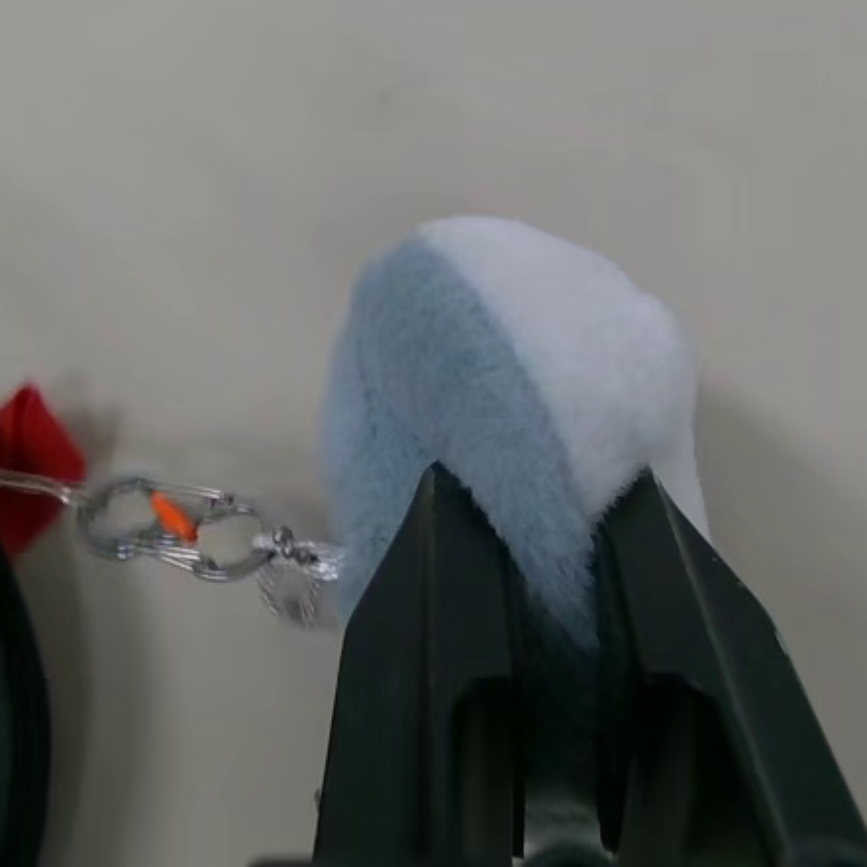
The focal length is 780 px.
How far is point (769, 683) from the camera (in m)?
0.061
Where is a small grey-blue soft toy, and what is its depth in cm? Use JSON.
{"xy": [505, 357], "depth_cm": 7.6}
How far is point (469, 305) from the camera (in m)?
0.082
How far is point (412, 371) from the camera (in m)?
0.087
